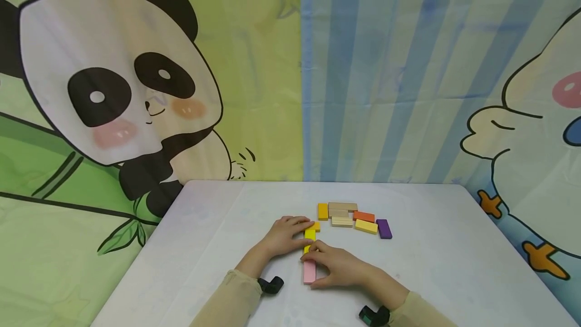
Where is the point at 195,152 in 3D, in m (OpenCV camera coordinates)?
(-0.331, -0.044, 0.722)

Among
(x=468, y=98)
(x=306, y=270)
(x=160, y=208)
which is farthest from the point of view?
(x=160, y=208)

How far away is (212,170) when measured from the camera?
30.35 inches

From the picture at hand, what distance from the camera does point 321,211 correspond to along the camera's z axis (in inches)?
25.97

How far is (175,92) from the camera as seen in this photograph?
588 millimetres

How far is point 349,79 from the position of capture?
522mm

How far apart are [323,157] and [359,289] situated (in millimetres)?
403

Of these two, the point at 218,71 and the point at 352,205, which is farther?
the point at 352,205

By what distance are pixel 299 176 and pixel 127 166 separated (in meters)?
0.503

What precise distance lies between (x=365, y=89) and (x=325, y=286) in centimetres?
52.7

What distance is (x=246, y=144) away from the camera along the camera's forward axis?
67.5cm

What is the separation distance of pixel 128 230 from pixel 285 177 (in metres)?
0.475

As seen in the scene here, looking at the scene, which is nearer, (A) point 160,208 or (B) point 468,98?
(B) point 468,98

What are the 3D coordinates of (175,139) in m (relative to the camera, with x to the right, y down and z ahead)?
(-0.376, -0.087, 0.684)

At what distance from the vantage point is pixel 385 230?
596 millimetres

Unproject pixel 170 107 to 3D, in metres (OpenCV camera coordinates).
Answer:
(-0.355, -0.182, 0.618)

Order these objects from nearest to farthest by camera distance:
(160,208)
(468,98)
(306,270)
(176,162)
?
(306,270) < (468,98) < (160,208) < (176,162)

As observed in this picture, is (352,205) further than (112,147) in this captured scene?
Yes

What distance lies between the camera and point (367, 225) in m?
0.614

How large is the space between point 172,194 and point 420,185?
87.1cm

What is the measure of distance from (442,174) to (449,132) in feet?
0.593

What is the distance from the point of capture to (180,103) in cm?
60.4

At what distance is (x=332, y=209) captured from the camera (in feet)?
2.177
